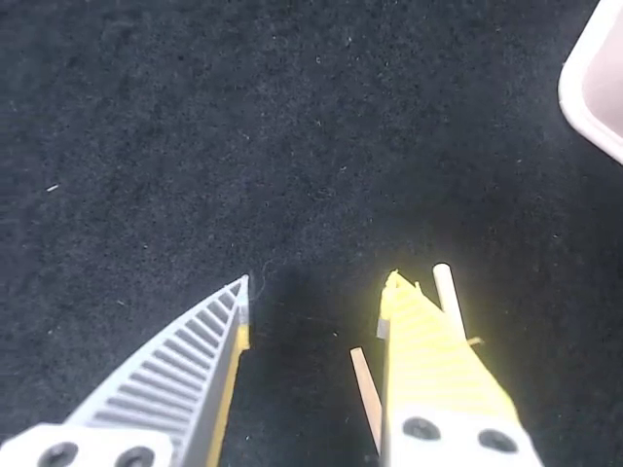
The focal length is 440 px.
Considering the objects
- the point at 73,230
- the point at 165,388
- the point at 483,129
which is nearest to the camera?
the point at 165,388

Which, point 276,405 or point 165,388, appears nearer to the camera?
point 165,388

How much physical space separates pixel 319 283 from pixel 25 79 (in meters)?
0.115

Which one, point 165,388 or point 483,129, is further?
point 483,129

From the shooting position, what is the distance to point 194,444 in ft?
0.253

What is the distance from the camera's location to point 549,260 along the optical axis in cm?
16.3

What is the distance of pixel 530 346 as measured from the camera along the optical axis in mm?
161

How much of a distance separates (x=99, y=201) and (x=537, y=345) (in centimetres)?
16.0

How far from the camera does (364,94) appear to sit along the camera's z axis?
6.12 inches

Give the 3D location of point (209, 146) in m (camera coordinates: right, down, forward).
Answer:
(-0.030, -0.027, 0.148)

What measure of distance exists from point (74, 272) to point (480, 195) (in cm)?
14.0

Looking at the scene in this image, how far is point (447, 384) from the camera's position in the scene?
8.8cm

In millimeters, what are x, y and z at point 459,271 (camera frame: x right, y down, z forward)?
(57, 16, 158)

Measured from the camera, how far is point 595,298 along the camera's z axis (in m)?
0.165

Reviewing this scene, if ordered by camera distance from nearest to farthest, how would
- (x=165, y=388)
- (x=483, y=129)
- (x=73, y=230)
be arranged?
(x=165, y=388) < (x=73, y=230) < (x=483, y=129)

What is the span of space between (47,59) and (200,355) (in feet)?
0.362

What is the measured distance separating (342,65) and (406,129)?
0.032 meters

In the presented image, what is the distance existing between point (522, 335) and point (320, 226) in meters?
0.083

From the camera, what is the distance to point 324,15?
0.155 m

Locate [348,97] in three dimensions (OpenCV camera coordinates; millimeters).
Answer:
(17, -45, 155)

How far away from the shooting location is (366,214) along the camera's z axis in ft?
0.505

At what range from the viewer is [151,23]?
0.481 feet
